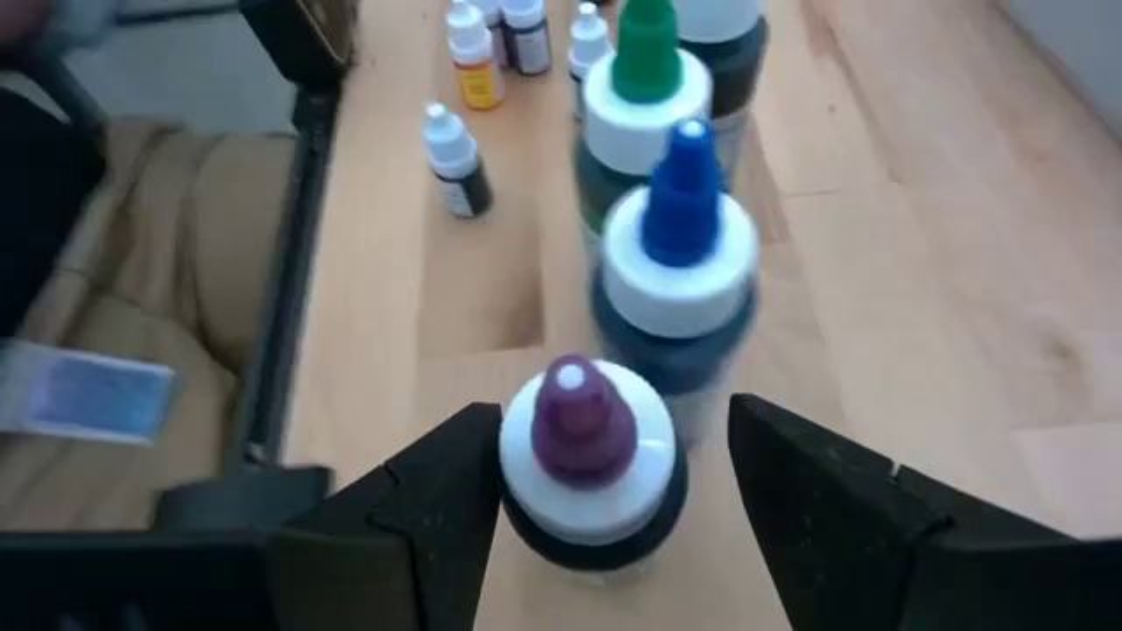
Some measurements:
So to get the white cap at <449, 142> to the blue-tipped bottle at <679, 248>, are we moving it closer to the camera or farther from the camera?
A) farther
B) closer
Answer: B
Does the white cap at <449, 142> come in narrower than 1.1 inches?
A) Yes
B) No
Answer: A
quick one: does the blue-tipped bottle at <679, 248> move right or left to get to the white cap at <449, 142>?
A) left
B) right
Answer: A
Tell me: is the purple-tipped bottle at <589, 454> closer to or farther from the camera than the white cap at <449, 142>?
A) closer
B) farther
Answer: A
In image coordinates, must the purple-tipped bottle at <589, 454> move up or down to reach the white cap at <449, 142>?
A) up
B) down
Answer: A
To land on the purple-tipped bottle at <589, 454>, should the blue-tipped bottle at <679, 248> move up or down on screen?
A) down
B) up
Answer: A
